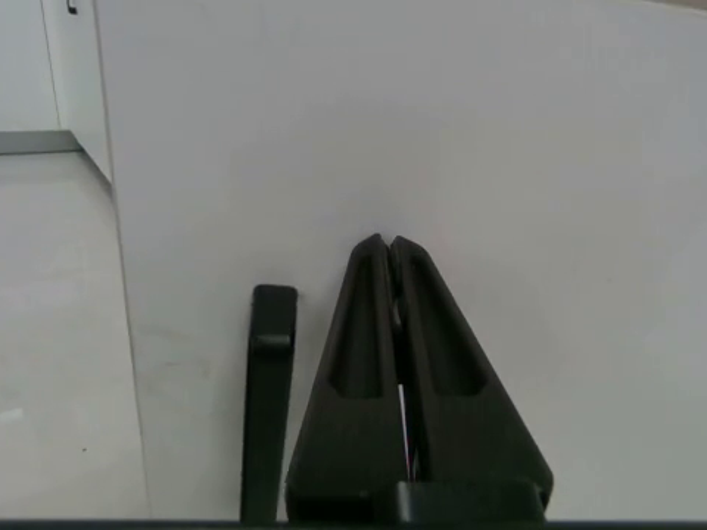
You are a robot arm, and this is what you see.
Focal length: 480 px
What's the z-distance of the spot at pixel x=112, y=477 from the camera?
76.1 centimeters

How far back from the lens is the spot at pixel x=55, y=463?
74.8 centimeters

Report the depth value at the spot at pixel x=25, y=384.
86.1 centimeters

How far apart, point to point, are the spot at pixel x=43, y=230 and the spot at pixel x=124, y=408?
74.5 centimeters

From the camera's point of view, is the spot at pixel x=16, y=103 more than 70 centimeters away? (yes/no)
yes

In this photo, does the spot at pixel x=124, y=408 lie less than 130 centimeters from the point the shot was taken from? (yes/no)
yes

